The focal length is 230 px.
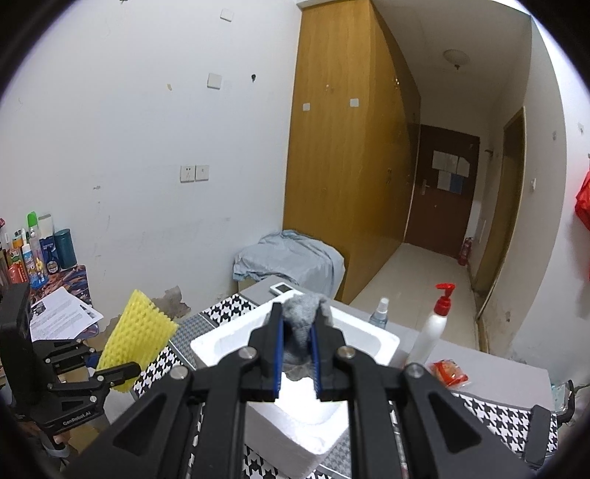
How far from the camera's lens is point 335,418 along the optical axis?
0.14m

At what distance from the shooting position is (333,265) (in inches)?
56.70

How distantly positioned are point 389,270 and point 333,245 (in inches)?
52.82

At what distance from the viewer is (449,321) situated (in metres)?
1.65

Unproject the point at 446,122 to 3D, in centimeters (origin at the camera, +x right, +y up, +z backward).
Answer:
(241.5, 206.3, -258.2)

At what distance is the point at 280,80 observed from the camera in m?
1.25

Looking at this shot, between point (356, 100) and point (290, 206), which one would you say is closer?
point (356, 100)

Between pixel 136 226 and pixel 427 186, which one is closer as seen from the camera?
pixel 136 226

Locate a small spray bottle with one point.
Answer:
(380, 313)

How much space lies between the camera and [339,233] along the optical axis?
4.956 ft

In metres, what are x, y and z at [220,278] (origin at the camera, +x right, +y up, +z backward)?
(-0.487, -0.178, -1.413)

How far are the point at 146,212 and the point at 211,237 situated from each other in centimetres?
43.8

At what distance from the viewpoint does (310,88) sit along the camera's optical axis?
4.288 feet

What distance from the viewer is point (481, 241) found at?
2232 millimetres

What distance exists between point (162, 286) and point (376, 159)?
1.62 meters

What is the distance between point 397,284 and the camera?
2.27 m

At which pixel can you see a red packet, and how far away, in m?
(450, 372), 0.318 m

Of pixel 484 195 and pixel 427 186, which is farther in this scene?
pixel 427 186

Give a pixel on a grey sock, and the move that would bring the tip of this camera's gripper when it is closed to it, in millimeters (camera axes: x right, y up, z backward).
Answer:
[301,321], offset (1, 4, 30)

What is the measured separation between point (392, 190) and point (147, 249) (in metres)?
2.14
